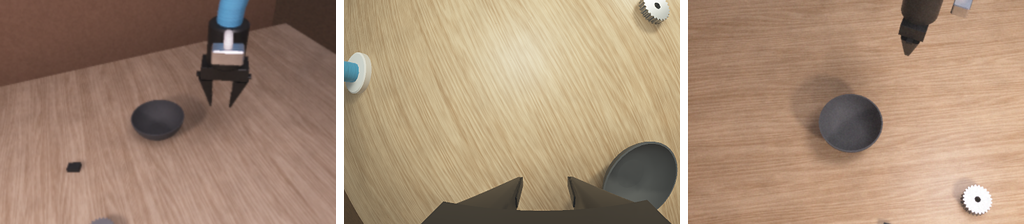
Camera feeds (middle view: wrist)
Operator: How long is a straight line from the fingertips to the bowl? Reply in plain English.
Robot: The gap is 24.3 cm.
Operator: Move the jaws to point at the gear: how far each way? Reply in plain English.
Robot: The move is 18.9 cm right and 22.0 cm up.
Operator: What forward advance puts the fingertips level with the gear? Reply in plain English.
Robot: That'd be 13.6 cm.
